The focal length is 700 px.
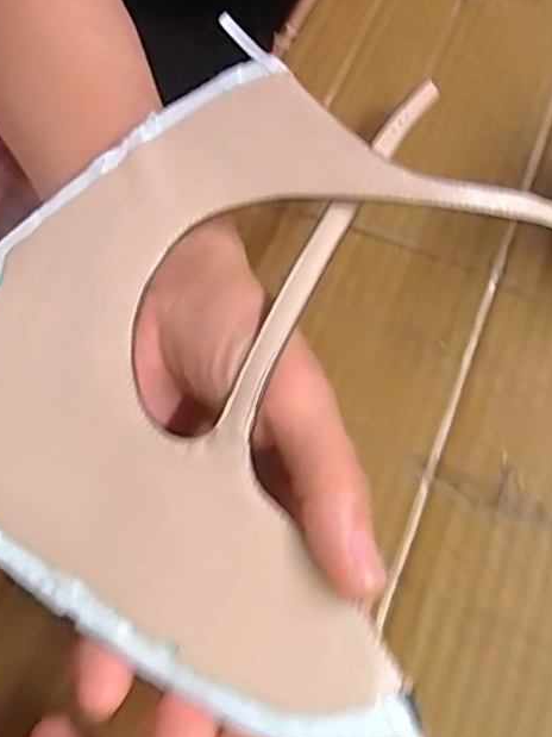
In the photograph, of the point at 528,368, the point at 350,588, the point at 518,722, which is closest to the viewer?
the point at 350,588

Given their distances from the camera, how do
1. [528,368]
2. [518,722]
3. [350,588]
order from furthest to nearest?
1. [528,368]
2. [518,722]
3. [350,588]

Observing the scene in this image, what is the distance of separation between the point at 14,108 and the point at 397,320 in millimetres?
187

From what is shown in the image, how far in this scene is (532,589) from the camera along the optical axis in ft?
0.801

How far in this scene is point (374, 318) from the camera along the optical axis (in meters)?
0.285

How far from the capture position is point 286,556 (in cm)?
19.2

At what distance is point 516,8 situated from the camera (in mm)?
320

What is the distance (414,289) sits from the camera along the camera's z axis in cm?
28.6

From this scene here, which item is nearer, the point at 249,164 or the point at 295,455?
the point at 295,455

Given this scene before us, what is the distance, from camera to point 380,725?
18.0cm

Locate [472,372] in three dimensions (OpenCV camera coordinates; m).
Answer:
(0.078, 0.001, 0.269)

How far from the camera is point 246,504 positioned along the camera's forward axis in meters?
0.198

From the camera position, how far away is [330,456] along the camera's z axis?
19.2 cm

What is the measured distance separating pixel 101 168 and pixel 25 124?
79 mm

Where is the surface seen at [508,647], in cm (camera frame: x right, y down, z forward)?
(8.0, 9.2, 24.2)

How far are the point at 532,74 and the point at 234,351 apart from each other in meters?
0.215

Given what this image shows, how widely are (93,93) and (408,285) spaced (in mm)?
153

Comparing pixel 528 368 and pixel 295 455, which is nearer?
pixel 295 455

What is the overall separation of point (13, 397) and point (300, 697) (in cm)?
12.0

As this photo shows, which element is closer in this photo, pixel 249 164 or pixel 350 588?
pixel 350 588

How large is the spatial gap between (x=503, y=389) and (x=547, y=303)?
0.043 metres

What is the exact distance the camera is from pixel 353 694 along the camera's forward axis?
0.182 metres

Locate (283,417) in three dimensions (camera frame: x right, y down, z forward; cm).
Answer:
(0.3, 1.2, 19.9)
